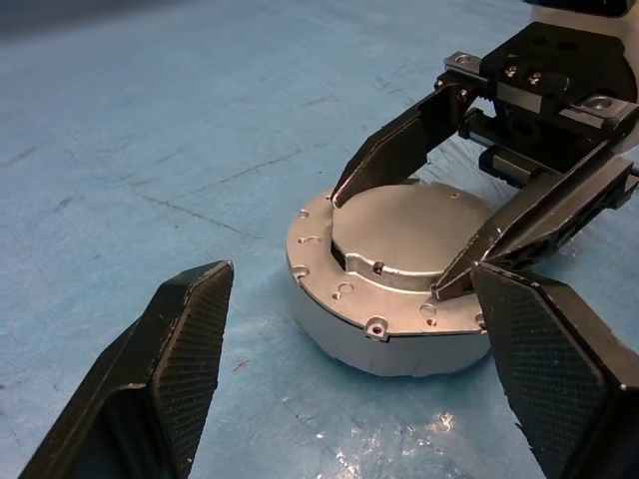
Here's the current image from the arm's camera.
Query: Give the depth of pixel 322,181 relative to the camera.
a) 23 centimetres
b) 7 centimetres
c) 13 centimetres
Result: a
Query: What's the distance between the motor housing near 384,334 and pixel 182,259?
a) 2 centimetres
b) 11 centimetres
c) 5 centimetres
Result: b
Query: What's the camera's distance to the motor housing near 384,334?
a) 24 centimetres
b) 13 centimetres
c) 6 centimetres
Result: b
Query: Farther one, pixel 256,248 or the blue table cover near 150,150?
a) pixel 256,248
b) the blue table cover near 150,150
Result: b
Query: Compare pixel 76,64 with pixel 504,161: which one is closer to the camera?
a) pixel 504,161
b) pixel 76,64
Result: a
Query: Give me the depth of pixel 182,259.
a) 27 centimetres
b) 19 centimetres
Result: b
